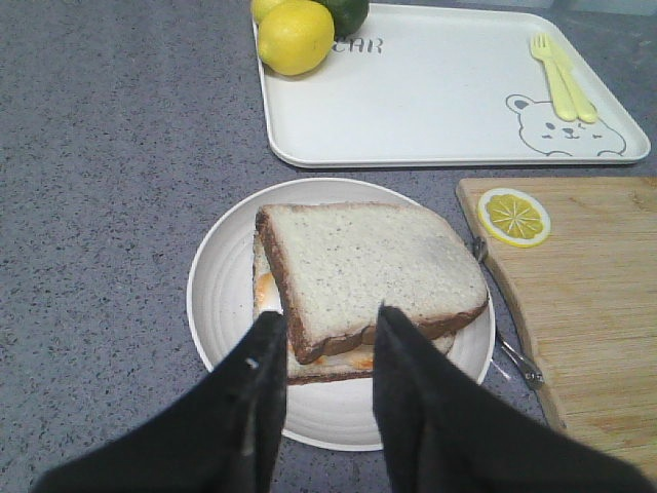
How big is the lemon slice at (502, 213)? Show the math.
Physical size ~ 5.9 cm
Edges: (477, 205), (549, 229)
Size in pixels = sqrt((549 - 477)**2 + (229 - 205)**2) = 76 px
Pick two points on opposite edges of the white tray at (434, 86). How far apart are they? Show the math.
Physical size ~ 37.6 cm
Edges: (262, 87), (603, 83)
Size in pixels = sqrt((603 - 262)**2 + (87 - 83)**2) = 341 px
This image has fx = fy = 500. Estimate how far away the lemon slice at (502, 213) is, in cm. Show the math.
Depth = focal length * physical size / size in pixels = 500 * 5.9 / 76 = 38.8 cm
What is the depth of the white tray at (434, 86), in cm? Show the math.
Depth = focal length * physical size / size in pixels = 500 * 37.6 / 341 = 55.1 cm
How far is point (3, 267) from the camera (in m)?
0.330
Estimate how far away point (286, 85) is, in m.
0.495
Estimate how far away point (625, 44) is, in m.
0.658
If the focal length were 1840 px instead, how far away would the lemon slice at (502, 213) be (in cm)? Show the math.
Depth = focal length * physical size / size in pixels = 1840 * 5.9 / 76 = 142.8 cm
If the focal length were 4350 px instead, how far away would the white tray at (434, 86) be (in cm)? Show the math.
Depth = focal length * physical size / size in pixels = 4350 * 37.6 / 341 = 479.6 cm
